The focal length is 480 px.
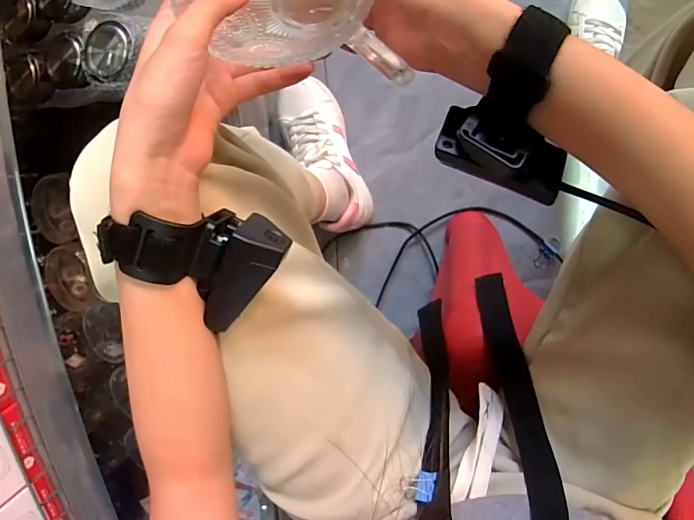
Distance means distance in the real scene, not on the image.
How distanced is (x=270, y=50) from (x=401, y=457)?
12.85 inches

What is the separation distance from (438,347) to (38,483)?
42.9 centimetres

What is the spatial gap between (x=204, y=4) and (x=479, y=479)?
14.52 inches

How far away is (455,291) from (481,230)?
7.88 inches

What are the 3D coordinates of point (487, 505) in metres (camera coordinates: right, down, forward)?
(0.120, 0.184, 0.330)

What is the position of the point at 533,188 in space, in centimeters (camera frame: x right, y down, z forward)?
(10.1, -4.1, 24.1)

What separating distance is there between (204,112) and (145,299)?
10.9 cm

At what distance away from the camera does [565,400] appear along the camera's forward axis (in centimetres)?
33.8

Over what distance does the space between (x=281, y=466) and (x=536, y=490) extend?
0.689 ft

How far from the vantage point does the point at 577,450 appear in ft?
1.052

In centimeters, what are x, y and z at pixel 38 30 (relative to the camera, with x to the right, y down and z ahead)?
(-36.3, -32.0, 46.8)

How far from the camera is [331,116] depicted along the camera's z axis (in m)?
0.720

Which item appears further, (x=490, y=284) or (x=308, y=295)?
(x=490, y=284)

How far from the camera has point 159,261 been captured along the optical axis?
0.227m

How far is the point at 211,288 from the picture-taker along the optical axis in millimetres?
264

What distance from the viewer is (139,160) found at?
20.6 cm

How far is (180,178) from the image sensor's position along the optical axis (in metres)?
0.230

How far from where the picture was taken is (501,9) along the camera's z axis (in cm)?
19.2

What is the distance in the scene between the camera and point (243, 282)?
26.3 centimetres
